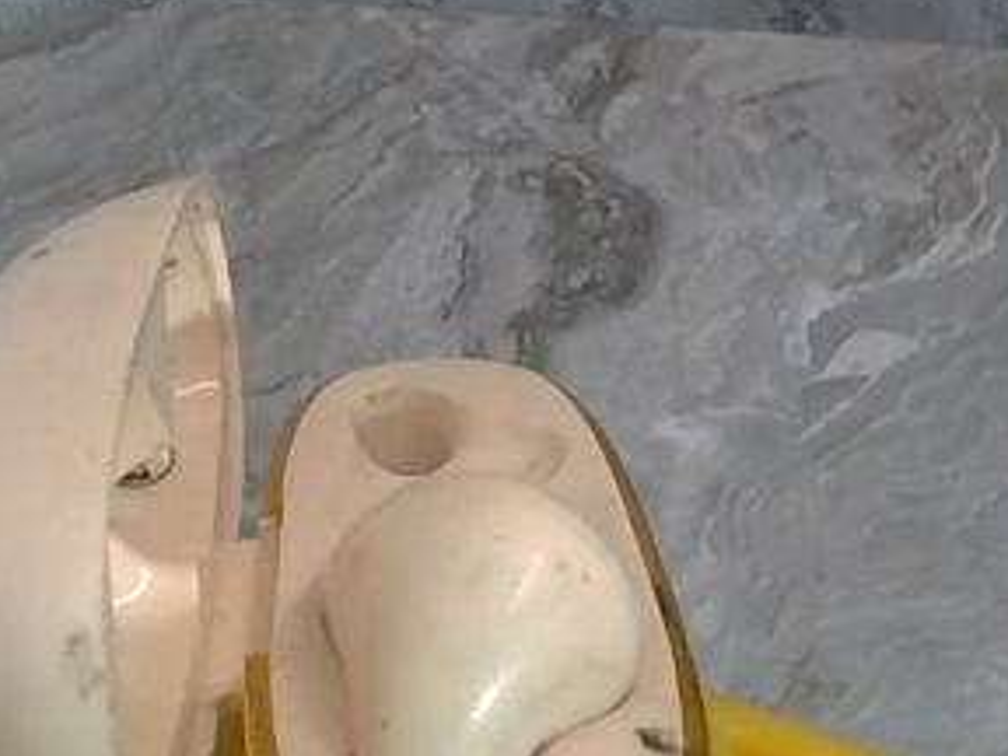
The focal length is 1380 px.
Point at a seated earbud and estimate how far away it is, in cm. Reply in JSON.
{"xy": [481, 610], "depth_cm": 6.1}
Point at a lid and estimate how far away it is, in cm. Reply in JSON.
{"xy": [54, 572], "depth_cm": 5.2}
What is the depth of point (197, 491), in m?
0.080
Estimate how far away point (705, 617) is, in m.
0.358
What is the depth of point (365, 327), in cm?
48.5
